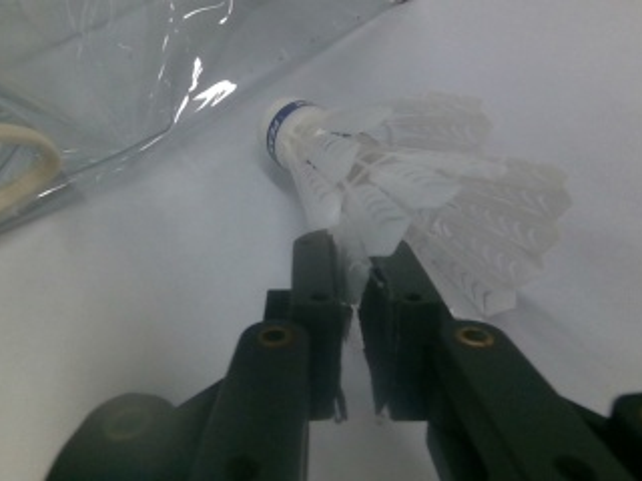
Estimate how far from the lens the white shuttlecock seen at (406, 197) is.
10.2 cm

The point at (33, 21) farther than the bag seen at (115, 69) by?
3.5 cm

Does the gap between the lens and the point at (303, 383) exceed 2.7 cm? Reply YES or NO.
YES

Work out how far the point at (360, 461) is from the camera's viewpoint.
12.1 cm

